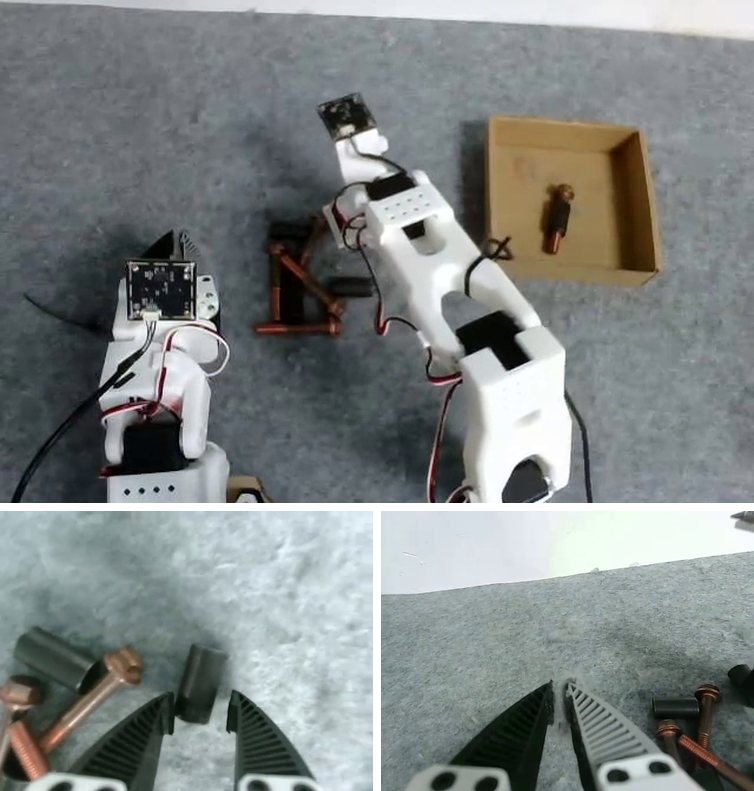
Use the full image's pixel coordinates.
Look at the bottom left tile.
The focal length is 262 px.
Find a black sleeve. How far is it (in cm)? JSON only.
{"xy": [200, 677], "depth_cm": 11.6}
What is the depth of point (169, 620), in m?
0.129
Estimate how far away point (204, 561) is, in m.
0.128
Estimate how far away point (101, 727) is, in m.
0.130
